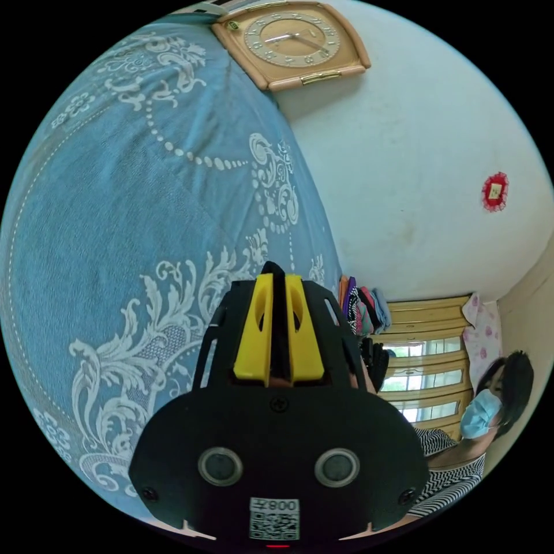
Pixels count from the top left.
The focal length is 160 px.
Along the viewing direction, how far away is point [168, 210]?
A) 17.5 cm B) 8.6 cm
A
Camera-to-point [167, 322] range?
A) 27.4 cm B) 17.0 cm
B
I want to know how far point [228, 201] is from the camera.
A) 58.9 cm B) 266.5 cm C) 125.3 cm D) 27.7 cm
D
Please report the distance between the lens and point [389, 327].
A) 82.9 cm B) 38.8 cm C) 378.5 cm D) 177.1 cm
D
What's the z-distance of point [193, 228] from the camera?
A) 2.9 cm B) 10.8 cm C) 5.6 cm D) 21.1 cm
D
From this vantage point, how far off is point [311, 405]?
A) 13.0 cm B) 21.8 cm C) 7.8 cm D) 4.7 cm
D
